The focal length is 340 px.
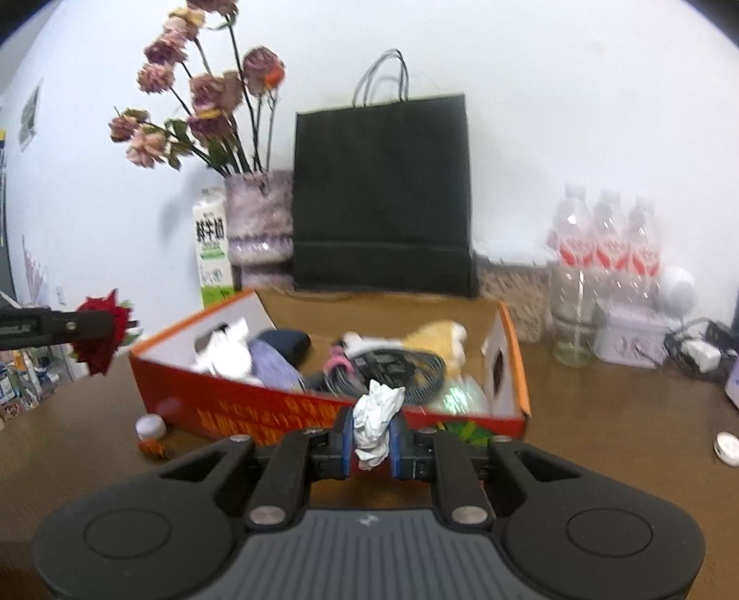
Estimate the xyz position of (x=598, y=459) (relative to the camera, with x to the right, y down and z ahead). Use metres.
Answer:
(0.183, 0.101, 0.218)

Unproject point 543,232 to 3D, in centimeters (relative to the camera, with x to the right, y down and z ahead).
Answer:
(26.6, -15.5, 46.7)

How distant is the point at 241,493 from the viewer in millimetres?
73

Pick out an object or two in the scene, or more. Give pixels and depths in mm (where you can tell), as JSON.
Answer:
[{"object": "coiled cable", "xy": [393, 365]}, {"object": "yellow plush toy", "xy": [439, 339], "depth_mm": 304}, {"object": "white cap", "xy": [150, 427], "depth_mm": 255}, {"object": "box", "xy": [259, 409], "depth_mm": 221}, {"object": "crumpled white tissue", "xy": [377, 413], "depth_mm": 129}]

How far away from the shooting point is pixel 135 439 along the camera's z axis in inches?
9.95

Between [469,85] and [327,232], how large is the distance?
327 millimetres

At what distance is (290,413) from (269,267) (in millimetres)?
362

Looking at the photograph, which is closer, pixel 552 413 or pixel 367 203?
pixel 552 413

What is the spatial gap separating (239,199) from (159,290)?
19.12 inches

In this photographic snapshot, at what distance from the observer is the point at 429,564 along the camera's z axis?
0.143 feet

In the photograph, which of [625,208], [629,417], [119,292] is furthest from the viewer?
[119,292]

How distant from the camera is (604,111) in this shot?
13.93 inches

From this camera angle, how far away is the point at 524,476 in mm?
67

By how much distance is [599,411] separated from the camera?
27.8 centimetres

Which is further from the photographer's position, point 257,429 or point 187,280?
point 187,280

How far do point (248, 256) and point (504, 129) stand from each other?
0.440 m

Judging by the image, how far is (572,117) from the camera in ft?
1.244

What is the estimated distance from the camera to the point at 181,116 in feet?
1.914
